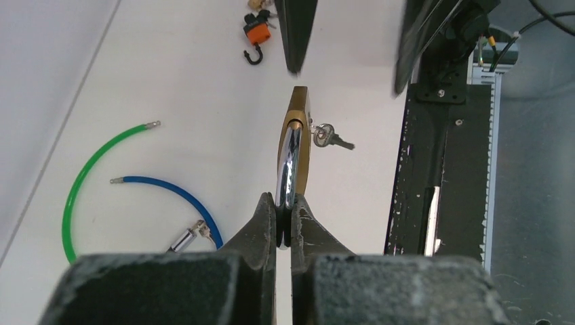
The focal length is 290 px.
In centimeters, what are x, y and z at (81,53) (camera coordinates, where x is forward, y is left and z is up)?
(68.4, 49.1, 26.3)

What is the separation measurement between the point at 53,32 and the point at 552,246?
0.962 m

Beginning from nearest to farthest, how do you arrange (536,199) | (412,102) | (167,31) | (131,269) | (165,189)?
1. (131,269)
2. (536,199)
3. (412,102)
4. (165,189)
5. (167,31)

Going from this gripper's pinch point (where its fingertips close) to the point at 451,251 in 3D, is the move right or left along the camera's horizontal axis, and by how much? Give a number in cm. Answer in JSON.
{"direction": "right", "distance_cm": 22.1}

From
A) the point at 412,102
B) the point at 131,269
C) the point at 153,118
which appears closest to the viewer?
the point at 131,269

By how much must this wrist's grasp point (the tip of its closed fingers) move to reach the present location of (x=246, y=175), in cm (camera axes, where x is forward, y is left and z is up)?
(35.3, 7.1, -0.2)

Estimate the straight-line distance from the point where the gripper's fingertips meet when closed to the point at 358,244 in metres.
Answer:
0.312

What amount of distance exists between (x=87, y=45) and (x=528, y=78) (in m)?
0.896

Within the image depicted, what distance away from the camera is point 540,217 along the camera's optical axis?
0.379m

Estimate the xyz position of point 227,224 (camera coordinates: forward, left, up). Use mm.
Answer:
(486, 102, -101)

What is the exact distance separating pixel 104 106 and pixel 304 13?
0.597m

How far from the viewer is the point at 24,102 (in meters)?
0.592

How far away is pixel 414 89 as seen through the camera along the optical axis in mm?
468

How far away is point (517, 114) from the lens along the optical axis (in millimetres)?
423

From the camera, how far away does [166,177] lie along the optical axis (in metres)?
0.542

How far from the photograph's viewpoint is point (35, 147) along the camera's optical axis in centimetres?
62.1

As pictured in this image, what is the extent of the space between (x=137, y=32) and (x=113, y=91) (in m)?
0.156

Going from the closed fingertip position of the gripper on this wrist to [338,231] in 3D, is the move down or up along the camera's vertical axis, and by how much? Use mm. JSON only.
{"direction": "down", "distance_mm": 85}

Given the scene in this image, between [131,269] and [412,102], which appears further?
[412,102]

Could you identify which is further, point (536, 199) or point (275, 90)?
point (275, 90)

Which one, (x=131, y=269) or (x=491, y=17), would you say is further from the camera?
(x=491, y=17)

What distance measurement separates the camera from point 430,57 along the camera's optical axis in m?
0.459

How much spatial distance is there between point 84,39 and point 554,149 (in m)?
0.940

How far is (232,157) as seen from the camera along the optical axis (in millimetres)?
520

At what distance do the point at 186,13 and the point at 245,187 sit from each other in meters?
0.444

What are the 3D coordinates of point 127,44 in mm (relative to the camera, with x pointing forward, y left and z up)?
(679, 380, 281)

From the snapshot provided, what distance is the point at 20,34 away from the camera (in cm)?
57.1
